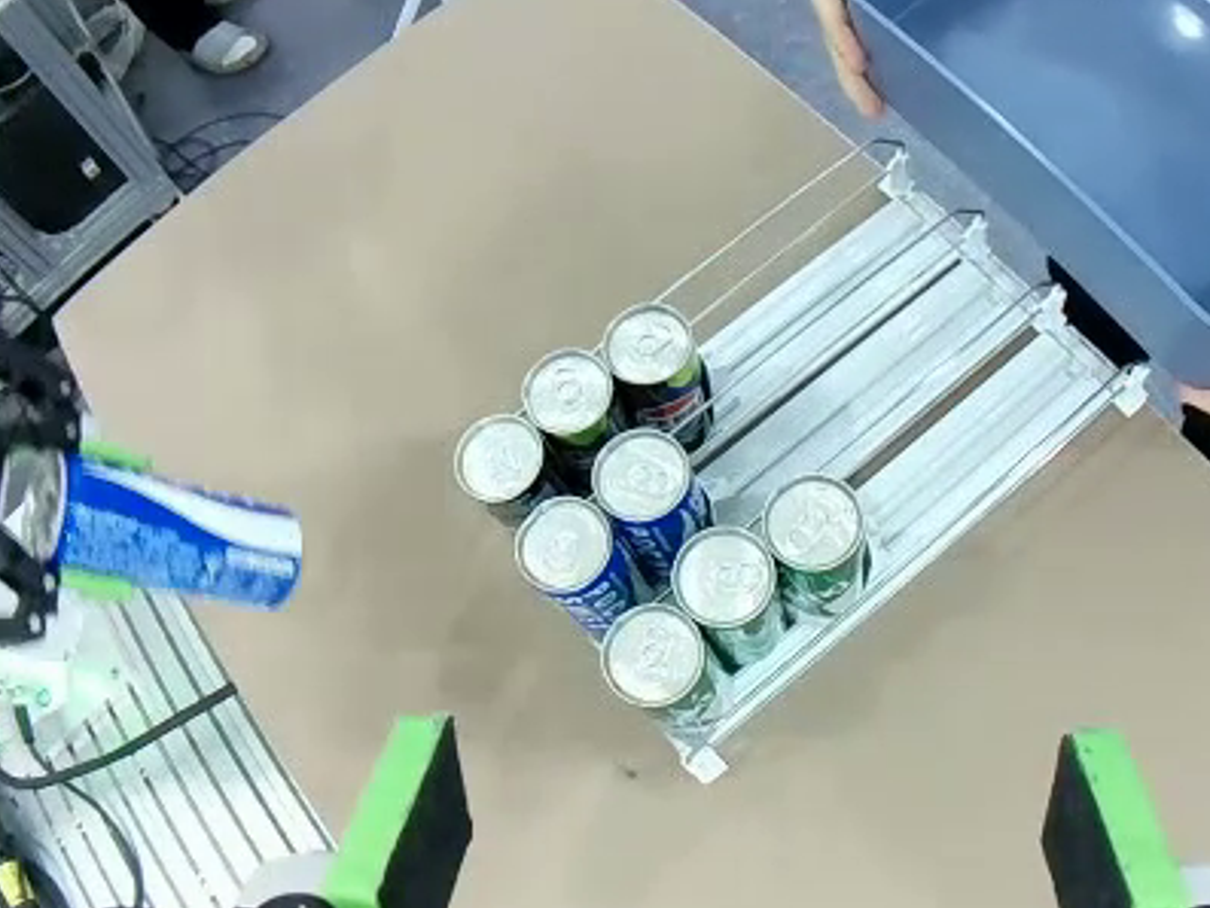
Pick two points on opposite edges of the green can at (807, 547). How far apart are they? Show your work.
Physical size ≈ 4.6 cm
Endpoints: (774, 554), (864, 536)
Size in pixels = √((864 - 774)² + (554 - 536)²) = 92 px
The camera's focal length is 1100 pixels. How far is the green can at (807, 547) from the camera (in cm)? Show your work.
Distance = focal length · physical size / size in pixels = 1100 · 4.6 / 92 = 55.0 cm
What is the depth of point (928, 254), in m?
0.752
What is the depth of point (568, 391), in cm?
60.7
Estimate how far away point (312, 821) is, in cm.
78.9
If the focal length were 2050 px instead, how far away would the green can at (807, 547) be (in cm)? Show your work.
Distance = focal length · physical size / size in pixels = 2050 · 4.6 / 92 = 102.5 cm
